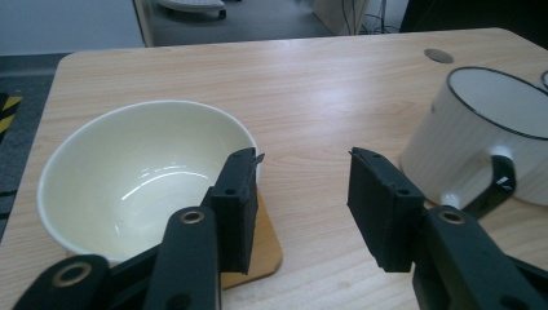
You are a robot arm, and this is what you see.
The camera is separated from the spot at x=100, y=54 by 36.2 cm.
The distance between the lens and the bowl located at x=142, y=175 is 21.6 cm.
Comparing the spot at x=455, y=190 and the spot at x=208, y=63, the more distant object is the spot at x=208, y=63.
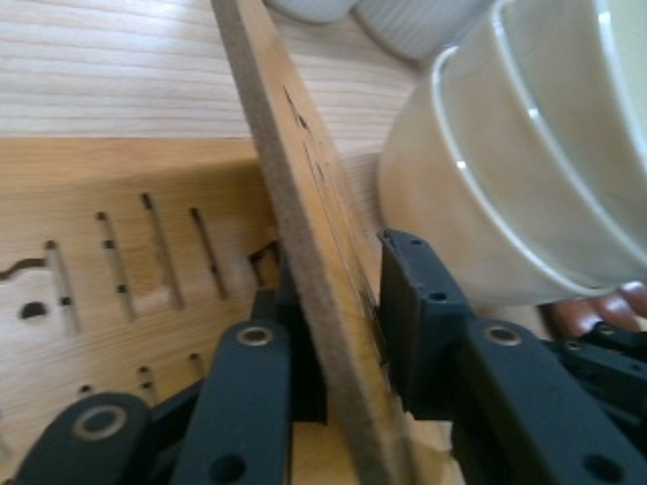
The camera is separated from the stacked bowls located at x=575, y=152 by 12.9 cm.
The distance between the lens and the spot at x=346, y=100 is 24.4 cm.
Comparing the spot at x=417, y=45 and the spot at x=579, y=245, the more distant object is the spot at x=417, y=45.
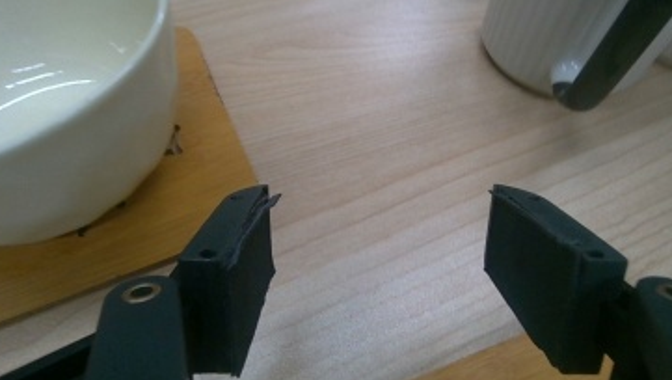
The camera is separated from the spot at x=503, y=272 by 9.4 cm.
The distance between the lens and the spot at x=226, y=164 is 17.2 cm.
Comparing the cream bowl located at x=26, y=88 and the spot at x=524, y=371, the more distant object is the cream bowl located at x=26, y=88.
